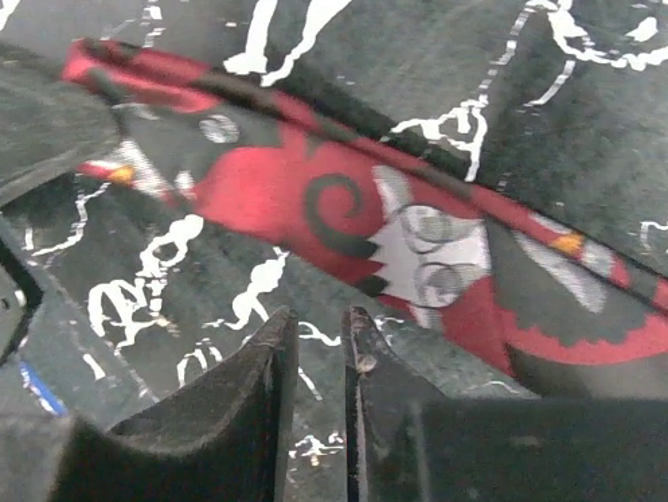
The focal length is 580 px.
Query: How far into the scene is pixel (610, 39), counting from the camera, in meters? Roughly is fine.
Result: It's 0.12m away.
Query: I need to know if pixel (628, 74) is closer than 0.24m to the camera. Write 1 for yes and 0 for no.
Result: 1
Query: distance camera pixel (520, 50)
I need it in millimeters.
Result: Close to 131mm.
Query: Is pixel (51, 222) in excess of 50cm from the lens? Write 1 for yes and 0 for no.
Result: 0
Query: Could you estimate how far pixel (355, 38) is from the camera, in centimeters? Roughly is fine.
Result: I'd say 15cm.
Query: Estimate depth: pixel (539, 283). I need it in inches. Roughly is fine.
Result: It's 5in away.
